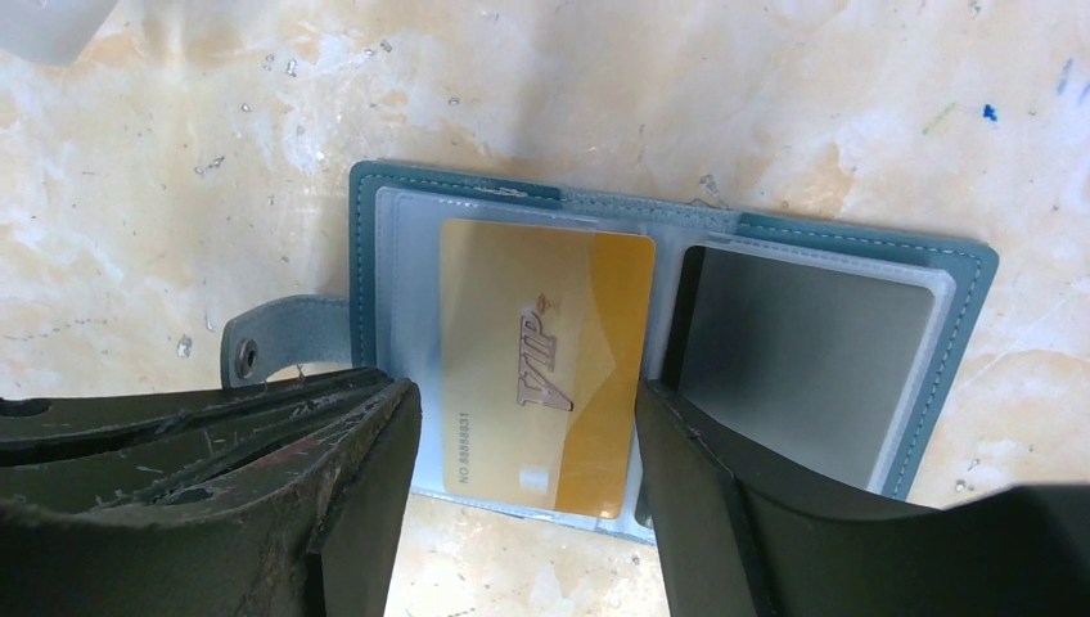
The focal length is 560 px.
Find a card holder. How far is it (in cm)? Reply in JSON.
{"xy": [811, 315], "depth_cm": 13.6}
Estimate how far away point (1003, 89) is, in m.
0.117
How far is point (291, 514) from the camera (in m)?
0.070
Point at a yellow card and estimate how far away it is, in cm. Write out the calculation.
Location: (546, 286)
Edges: (443, 360), (637, 378)
Span in pixels = sqrt((637 - 443)^2 + (378 - 360)^2) = 195 px
True span: about 5.3 cm
Distance = focal length * true span / span in pixels = 560 * 5.3 / 195 = 15.2 cm
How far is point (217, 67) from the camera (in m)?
0.152
